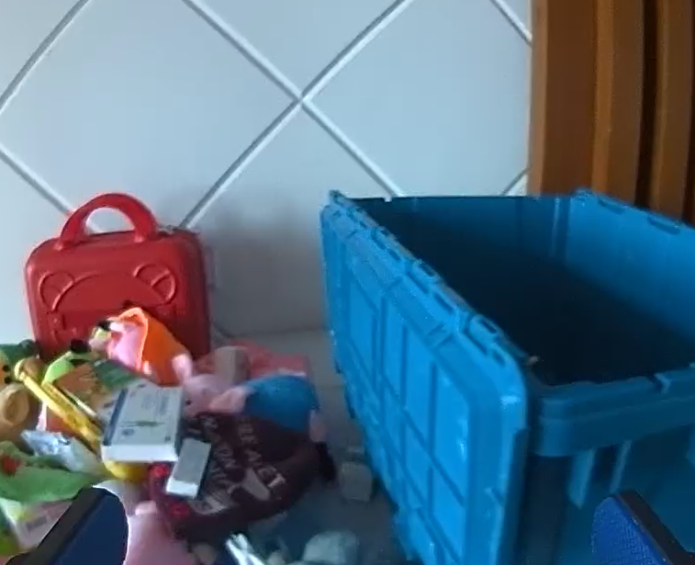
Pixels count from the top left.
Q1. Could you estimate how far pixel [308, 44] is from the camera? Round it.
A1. 0.95 m

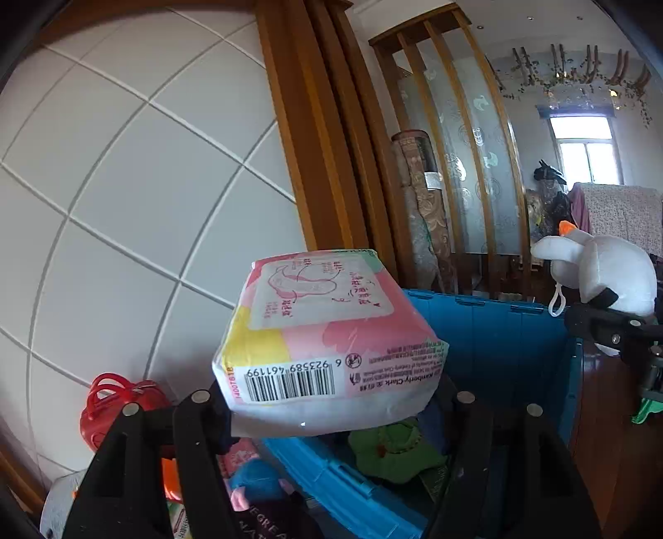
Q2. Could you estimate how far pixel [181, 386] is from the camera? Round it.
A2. 0.65 m

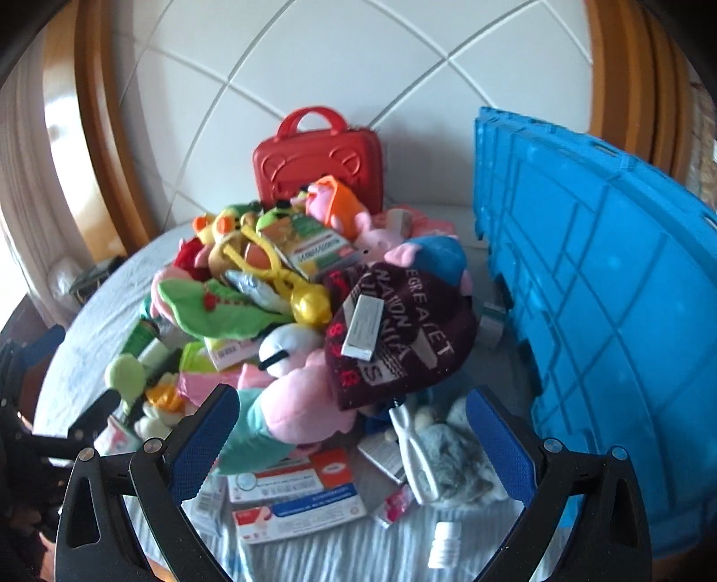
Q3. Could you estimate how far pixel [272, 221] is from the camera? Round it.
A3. 0.44 m

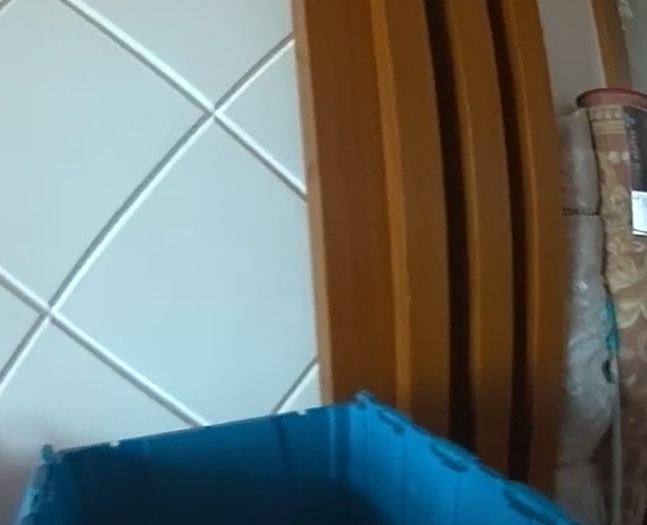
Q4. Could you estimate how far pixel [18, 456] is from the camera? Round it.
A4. 0.75 m

